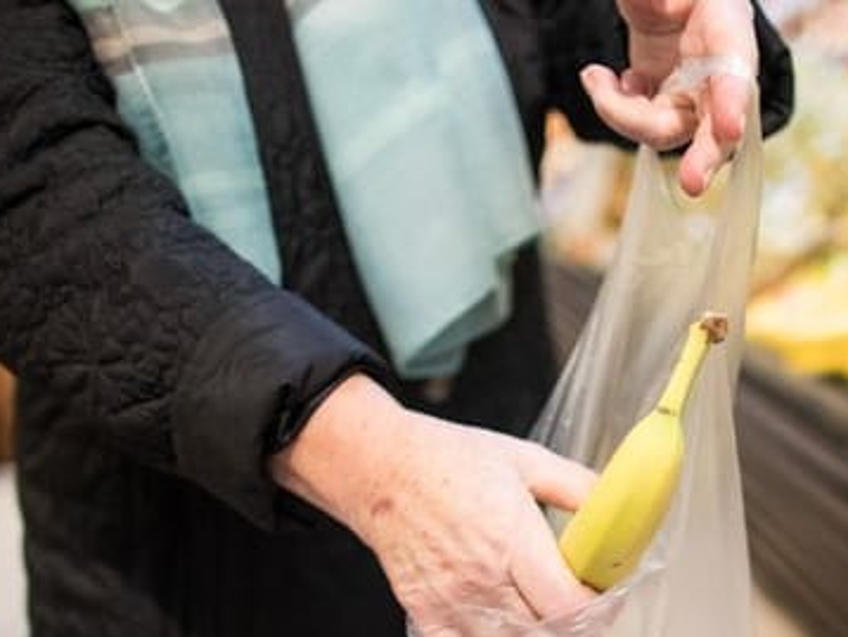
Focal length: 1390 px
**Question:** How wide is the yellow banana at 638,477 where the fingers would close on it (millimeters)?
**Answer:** around 35 mm

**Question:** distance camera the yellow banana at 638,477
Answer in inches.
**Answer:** around 25.4 in

